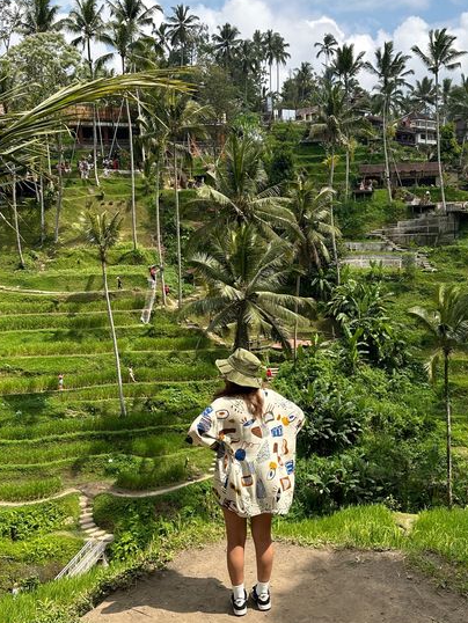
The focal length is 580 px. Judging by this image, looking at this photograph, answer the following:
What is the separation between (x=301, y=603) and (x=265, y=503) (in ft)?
3.16

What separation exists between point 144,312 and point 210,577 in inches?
951

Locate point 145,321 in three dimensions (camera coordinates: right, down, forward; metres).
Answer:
(-4.31, 0.44, 28.77)

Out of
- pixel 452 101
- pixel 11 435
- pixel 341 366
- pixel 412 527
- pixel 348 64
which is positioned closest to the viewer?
pixel 412 527

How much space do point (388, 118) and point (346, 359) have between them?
145ft

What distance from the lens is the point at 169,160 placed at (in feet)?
154

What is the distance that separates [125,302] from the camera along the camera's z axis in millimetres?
29831

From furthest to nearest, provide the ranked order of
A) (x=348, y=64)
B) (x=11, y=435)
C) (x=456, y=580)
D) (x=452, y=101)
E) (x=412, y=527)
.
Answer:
(x=452, y=101)
(x=348, y=64)
(x=11, y=435)
(x=412, y=527)
(x=456, y=580)

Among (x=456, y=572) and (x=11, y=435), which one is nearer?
(x=456, y=572)

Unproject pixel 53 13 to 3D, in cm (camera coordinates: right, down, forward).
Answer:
(-1229, -2042, 3909)

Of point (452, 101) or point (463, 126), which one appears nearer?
point (452, 101)

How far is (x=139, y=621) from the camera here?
482cm

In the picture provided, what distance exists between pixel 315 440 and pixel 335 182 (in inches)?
1407

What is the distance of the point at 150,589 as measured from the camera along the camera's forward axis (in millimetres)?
5397

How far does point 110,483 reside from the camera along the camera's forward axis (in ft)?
65.2

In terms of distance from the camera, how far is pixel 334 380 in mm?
25257

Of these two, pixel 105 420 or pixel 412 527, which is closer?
pixel 412 527

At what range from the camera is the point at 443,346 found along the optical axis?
1996 centimetres

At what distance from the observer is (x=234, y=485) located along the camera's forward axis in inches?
183

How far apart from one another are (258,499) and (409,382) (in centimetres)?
2484

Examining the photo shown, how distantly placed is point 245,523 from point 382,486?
1109 cm

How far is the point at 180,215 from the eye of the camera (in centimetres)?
4263

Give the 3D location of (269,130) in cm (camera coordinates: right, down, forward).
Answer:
(409, -2092, 6550)
